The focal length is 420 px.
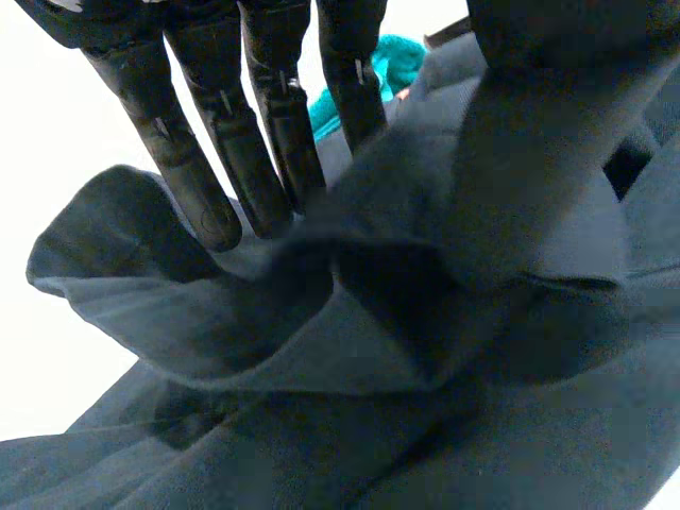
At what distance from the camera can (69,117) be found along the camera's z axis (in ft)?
2.117

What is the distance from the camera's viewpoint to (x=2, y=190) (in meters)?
0.579

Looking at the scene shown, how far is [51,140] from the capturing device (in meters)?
0.625

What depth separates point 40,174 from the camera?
0.608m

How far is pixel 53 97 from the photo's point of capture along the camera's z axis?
2.097 feet

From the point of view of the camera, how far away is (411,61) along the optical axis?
54.8cm

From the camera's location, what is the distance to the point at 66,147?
63.4cm

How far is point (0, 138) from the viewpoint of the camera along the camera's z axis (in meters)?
0.592

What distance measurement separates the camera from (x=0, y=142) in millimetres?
591
